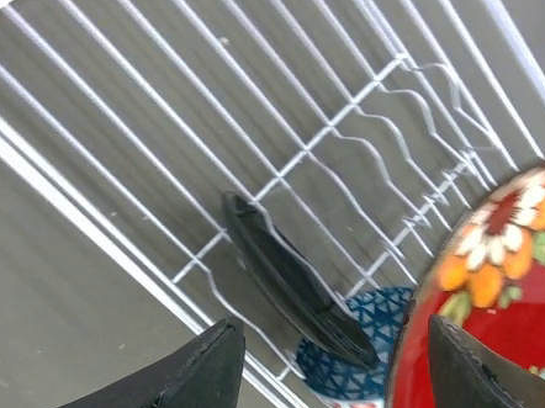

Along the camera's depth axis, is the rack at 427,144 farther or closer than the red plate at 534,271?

farther

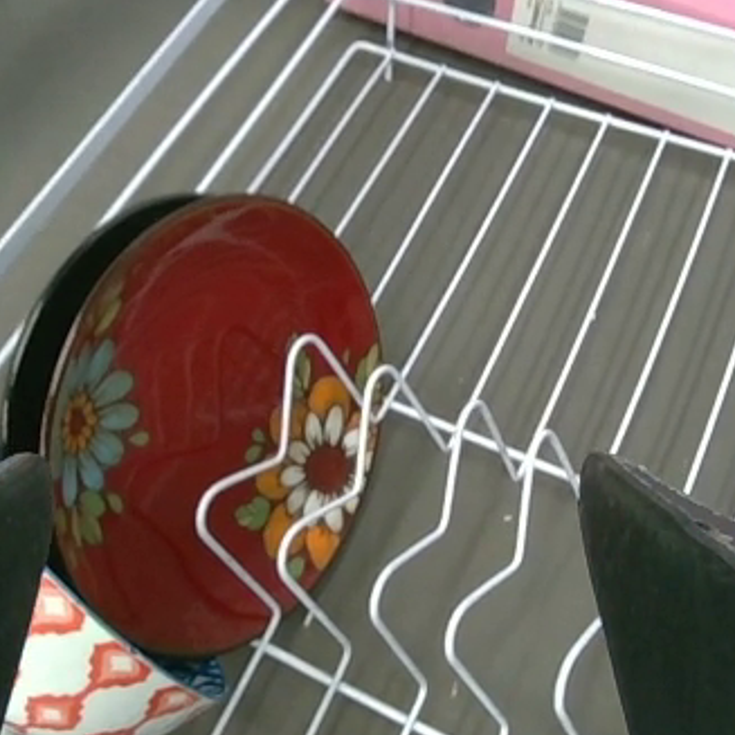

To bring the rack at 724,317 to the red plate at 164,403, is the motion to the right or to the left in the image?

left

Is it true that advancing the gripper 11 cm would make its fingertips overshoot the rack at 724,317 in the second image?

No.

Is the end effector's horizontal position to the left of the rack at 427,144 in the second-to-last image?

Yes.

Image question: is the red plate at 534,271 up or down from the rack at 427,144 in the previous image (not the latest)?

down

